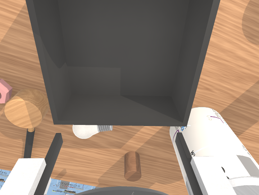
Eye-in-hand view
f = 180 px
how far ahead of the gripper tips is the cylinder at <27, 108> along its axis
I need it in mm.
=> 74 millimetres
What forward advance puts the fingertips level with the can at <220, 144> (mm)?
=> 28 millimetres
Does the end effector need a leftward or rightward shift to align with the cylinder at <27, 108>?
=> left
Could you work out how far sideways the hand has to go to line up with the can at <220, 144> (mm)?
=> 97 millimetres to the right
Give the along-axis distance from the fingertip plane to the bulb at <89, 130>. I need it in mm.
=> 74 millimetres
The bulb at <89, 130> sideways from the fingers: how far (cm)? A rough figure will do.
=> 4 centimetres to the left
